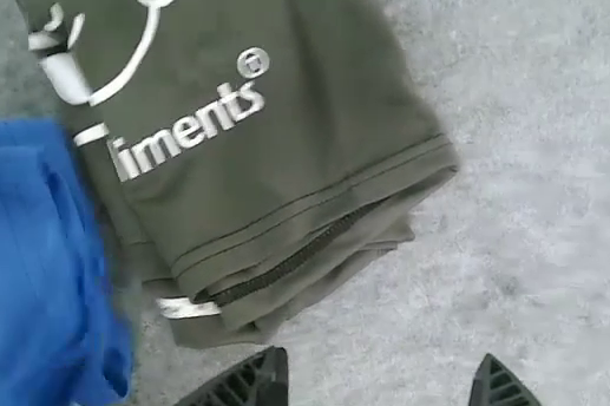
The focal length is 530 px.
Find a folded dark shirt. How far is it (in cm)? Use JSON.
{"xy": [253, 146], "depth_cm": 25.0}
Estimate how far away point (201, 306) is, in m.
0.243
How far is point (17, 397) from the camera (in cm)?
22.4
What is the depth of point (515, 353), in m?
0.314
